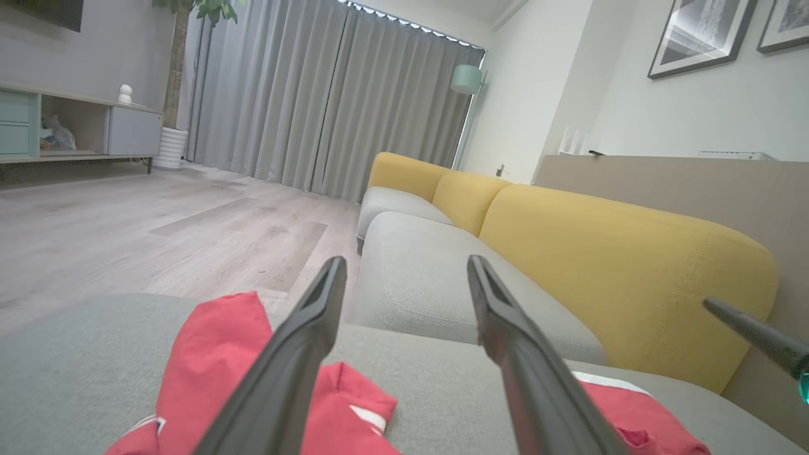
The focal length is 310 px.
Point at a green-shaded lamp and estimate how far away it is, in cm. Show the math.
Pixel: (468, 76)
Edge pixels: (453, 76), (482, 82)
Apparent size = √((482 − 453)² + (82 − 76)²) = 30 px
Physical size ≈ 29.4 cm
Depth = focal length × physical size ÷ apparent size = 310 × 29.4 ÷ 30 = 303.8 cm
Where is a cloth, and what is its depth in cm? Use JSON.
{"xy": [225, 332], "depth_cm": 22.3}
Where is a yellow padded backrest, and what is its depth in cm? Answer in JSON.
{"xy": [630, 261], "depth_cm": 77.0}
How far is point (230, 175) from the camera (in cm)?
319.9
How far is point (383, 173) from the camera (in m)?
2.817
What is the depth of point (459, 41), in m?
3.353
